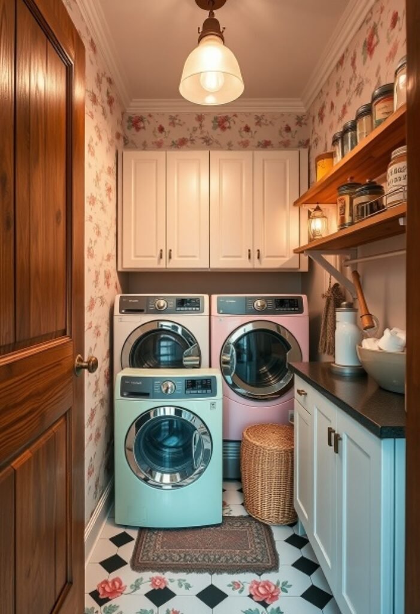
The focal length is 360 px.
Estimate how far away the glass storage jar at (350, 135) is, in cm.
153.1
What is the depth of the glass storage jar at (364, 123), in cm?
141.7
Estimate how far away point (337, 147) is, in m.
1.67
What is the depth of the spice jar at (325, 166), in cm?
184.1
